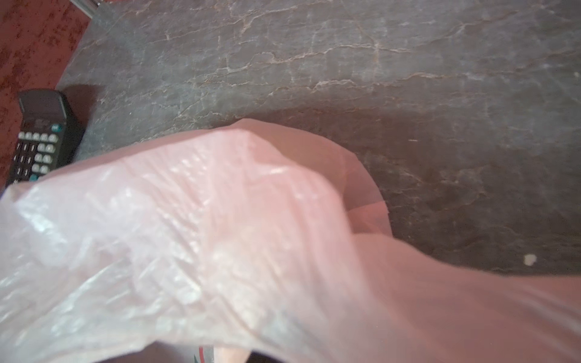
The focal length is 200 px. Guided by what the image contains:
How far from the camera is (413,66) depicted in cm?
18.2

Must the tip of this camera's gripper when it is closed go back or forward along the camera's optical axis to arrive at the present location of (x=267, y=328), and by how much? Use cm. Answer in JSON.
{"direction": "back", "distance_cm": 2.8}

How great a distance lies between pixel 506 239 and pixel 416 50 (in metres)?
0.16

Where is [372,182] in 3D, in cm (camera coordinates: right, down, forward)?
(7.0, 0.4, 16.6)

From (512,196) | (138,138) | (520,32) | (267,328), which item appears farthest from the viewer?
(138,138)

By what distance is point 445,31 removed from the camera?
0.18 m

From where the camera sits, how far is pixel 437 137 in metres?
0.16

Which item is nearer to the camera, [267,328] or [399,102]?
[267,328]

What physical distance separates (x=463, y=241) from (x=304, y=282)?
114 mm

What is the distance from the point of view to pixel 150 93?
28.6 cm

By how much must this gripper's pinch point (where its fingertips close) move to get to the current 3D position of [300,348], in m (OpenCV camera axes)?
(0.008, 0.029, 0.006)

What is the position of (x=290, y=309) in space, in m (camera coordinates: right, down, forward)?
(0.002, 0.068, 0.112)

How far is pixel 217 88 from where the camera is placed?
24.9cm

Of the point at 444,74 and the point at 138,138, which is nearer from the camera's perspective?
the point at 444,74

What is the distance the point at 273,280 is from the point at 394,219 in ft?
0.33

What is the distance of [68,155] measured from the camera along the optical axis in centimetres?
29.2

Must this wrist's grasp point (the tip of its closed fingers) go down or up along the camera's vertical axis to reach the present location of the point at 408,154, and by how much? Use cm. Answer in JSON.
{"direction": "up", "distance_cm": 6.7}

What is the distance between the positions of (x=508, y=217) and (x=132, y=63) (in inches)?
18.66

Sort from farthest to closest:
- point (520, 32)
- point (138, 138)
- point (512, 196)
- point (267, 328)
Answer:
point (138, 138) > point (520, 32) > point (512, 196) > point (267, 328)

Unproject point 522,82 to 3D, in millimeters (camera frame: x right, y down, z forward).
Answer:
(177, -66, 153)

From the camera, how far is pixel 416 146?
0.16 m

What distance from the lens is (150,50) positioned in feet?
1.03

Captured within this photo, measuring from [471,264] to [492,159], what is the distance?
0.07 m

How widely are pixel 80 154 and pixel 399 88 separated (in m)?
0.42

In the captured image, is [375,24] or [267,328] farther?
[375,24]

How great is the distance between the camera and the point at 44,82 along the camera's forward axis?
40.6cm

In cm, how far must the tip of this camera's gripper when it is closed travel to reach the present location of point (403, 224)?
10.7
